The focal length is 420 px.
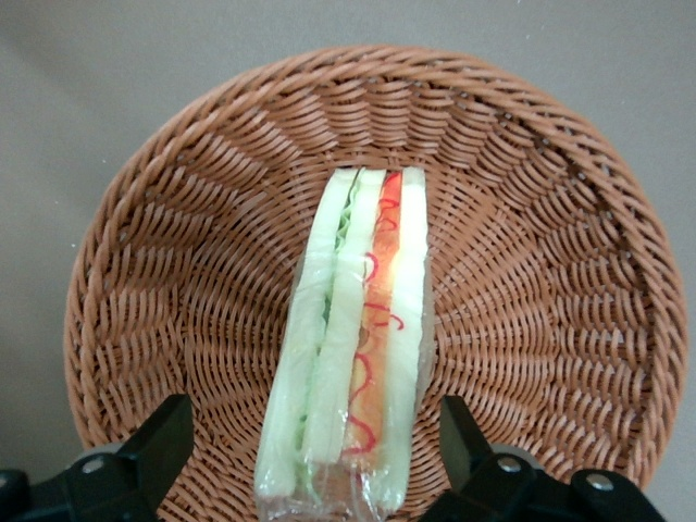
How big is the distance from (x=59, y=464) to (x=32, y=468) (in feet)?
0.06

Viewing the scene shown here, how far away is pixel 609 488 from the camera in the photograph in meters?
0.09

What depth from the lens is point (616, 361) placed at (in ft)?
0.70

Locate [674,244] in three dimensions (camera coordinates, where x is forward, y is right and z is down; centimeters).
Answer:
(24.9, 19.2, -1.3)

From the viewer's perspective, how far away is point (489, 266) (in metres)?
0.23

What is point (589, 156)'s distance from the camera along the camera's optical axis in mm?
186

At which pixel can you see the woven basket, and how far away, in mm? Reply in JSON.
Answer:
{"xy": [195, 271], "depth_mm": 237}

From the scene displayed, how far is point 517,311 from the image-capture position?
0.24m

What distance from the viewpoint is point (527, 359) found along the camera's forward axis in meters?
0.24

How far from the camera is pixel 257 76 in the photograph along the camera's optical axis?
7.10 inches

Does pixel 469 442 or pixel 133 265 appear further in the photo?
pixel 133 265

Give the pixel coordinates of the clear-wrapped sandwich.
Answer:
[355, 347]

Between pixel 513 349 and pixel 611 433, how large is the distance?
61mm

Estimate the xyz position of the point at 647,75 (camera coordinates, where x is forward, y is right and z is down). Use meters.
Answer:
(0.235, 0.166, -0.107)

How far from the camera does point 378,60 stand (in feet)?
0.59

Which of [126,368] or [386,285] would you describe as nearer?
[386,285]

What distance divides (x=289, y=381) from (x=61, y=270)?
190 mm

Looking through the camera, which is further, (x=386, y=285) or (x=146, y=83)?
(x=146, y=83)

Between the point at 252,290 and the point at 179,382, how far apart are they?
2.74 inches
